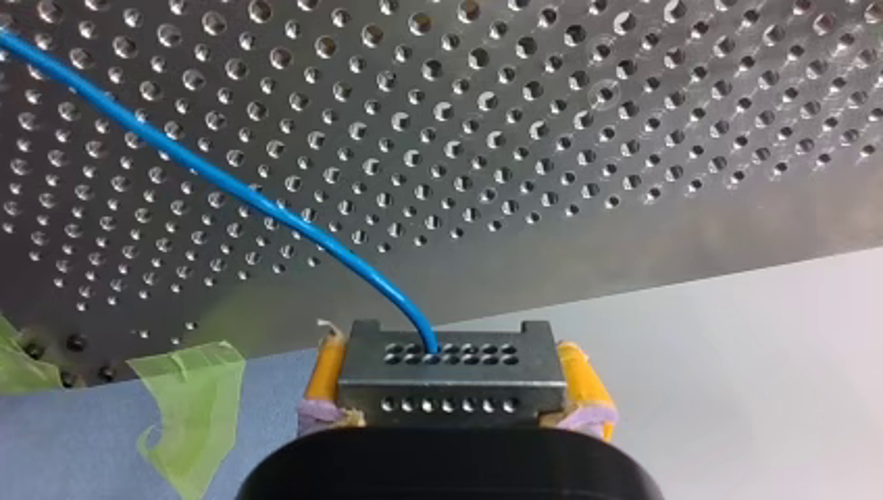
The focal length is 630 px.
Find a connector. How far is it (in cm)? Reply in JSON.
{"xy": [438, 365], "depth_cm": 11.6}
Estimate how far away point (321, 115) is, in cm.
28.1
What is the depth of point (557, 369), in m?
0.115
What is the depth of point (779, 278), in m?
0.459
